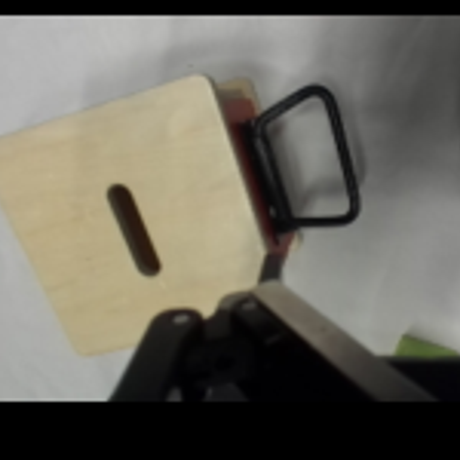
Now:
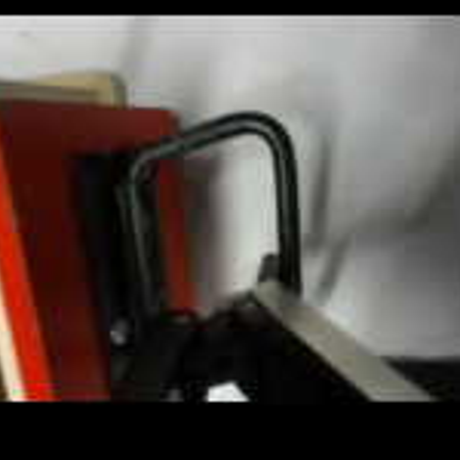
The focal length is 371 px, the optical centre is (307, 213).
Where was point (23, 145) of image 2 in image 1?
moved
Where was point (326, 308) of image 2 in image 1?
[444, 199]
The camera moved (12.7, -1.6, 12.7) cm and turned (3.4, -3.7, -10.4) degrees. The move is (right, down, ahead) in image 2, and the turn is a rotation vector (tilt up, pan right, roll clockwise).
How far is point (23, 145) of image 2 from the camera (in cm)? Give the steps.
In image 1: it moved, so can't triangulate
Estimated depth ~ 9.4 cm
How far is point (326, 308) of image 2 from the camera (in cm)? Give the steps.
In image 1: (444, 199)
Lens distortion: small
Corrected for the turn = (444, 199) rotated by (-3.4, 3.7, 10.4) degrees = (470, 249)
Parallax in x = 470 - 326 = 144 px
Pixels from centre = 470 - 307 = 163 px
Depth = (focal length * move right - pixels from centre * move ahead) / parallax = (371 * 12.7 - 163 * 12.7) / 144 = (4711.7 - 2070.1) / 144 = 2641.6 / 144 = 18.3 cm
